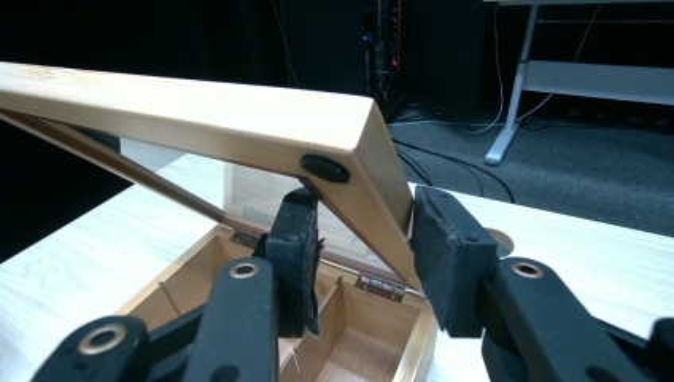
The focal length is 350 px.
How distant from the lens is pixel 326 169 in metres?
0.074

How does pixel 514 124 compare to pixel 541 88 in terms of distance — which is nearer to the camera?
pixel 541 88

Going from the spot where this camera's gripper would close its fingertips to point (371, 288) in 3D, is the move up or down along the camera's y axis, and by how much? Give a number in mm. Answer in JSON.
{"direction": "down", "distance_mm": 68}

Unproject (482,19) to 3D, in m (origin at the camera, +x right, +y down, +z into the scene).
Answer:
(0.750, -0.878, 1.749)

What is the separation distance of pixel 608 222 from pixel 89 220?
1.663 meters

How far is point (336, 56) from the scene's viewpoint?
1637 mm

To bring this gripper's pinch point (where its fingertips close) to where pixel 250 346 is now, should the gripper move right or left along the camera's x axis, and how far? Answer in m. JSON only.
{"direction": "left", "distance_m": 0.022}

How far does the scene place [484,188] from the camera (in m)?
1.579

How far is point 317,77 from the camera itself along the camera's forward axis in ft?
5.570

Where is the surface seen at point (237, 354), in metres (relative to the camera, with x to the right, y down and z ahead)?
(-0.014, 0.023, 0.049)

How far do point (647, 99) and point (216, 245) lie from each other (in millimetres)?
2062

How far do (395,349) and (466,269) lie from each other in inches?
10.22

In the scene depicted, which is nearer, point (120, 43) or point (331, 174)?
point (331, 174)

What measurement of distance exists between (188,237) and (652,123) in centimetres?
253.6

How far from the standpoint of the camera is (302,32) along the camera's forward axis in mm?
1571

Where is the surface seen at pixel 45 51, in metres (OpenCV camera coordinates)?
(-0.866, -0.418, 1.023)

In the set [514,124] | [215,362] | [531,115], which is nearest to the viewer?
[215,362]

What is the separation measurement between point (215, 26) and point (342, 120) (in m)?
1.639

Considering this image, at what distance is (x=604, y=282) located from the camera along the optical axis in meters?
0.347

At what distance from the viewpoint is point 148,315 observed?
0.935 ft

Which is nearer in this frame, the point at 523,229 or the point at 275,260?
the point at 275,260

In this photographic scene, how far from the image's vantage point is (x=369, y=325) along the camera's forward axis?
0.302 meters

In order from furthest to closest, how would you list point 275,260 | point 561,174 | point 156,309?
point 561,174 > point 156,309 > point 275,260

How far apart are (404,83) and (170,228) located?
2.005 m

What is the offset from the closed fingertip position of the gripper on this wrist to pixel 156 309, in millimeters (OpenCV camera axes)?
(-161, 92, 179)

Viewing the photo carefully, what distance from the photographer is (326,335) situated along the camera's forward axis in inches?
11.28

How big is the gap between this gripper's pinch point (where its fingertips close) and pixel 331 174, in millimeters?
41
